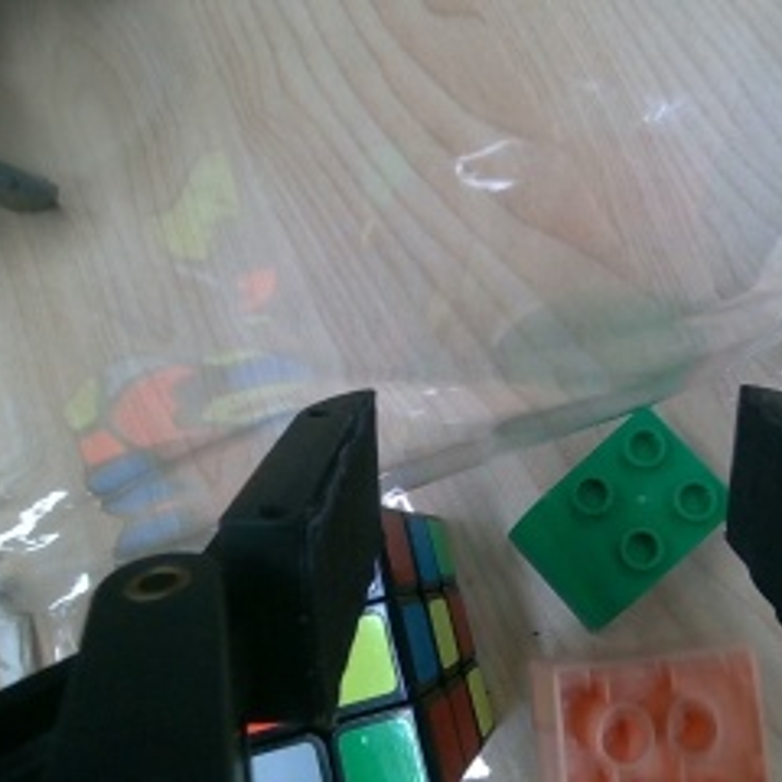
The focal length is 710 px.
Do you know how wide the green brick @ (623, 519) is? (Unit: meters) That'd be about 0.031 m.
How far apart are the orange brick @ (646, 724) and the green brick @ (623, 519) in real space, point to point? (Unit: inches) 1.7 in
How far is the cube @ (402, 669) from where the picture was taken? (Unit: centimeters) The depth is 12.6 cm.
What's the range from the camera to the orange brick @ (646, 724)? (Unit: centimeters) 15.1 cm, roughly.
